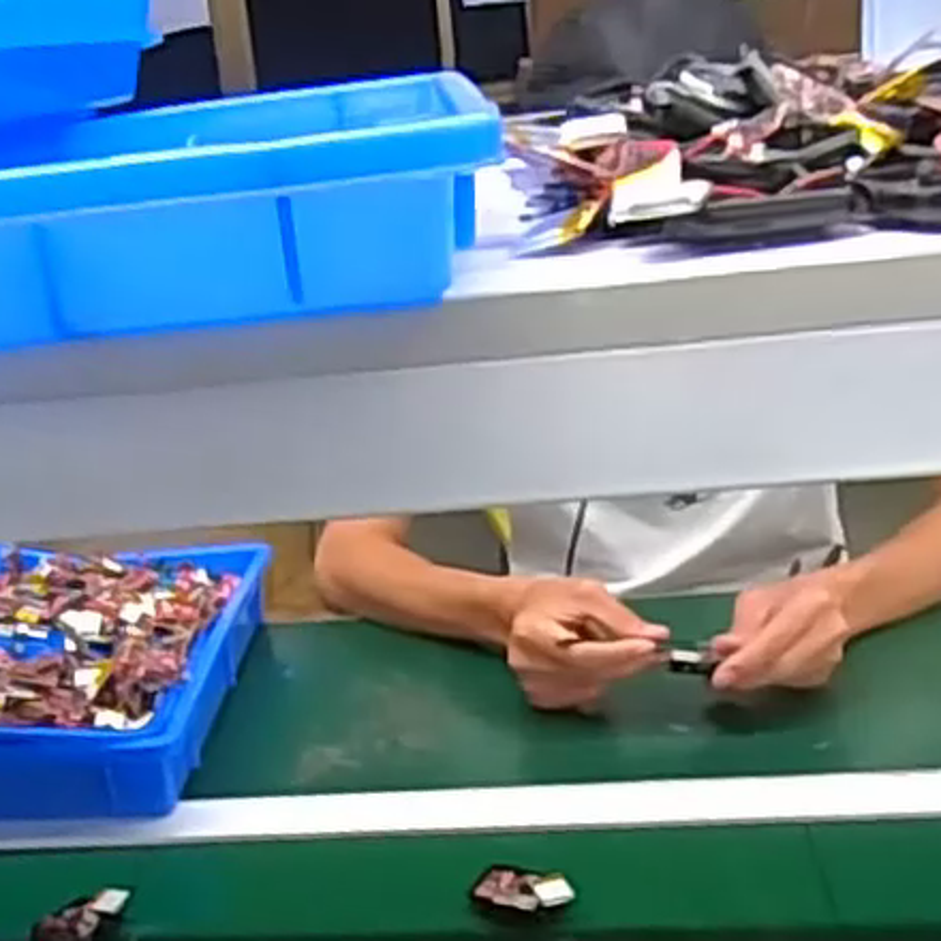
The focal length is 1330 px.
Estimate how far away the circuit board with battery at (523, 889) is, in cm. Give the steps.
Opposite edges: (473, 884), (575, 898)
Physical span ≈ 5.9 cm
Span in the image = sqrt((575 - 473)^2 + (898 - 884)^2) = 103 px
Depth = focal length * physical span / span in the image = 1330 * 5.9 / 103 = 76.2 cm
